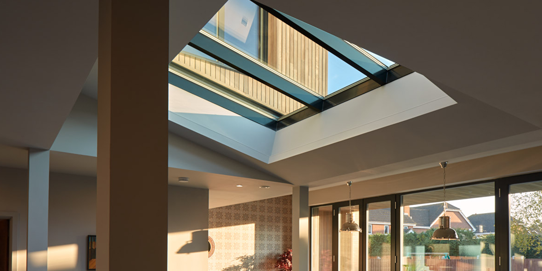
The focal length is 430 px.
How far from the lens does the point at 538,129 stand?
11.7 ft

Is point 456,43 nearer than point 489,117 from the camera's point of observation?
Yes

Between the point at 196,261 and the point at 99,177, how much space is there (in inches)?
235

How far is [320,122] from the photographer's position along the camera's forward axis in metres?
4.90

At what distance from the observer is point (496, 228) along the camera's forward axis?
5.66m

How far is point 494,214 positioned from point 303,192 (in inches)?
102

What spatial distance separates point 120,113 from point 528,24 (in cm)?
194

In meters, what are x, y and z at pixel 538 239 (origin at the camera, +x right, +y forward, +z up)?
(3.16, 5.12, -1.23)

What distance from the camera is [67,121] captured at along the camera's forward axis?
4488 mm

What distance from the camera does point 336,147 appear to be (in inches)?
187

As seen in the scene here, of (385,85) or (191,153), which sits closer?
(385,85)

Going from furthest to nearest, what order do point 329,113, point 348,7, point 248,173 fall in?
point 248,173, point 329,113, point 348,7

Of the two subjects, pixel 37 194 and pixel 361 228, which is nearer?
pixel 37 194

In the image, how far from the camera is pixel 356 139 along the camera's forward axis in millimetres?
4449

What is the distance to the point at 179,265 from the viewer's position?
21.8 feet

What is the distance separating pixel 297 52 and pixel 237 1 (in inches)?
36.3

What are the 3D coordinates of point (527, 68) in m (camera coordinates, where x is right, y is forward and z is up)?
(1.48, 2.50, 0.39)

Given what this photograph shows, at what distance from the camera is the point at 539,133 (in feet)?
12.3

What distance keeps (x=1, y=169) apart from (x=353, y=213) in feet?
19.1

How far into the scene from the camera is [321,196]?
29.2ft

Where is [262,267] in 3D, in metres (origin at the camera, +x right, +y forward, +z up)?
(-0.22, 10.63, -3.23)

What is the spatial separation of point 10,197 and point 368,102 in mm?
4454

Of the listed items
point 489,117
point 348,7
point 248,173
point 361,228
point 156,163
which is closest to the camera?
point 156,163
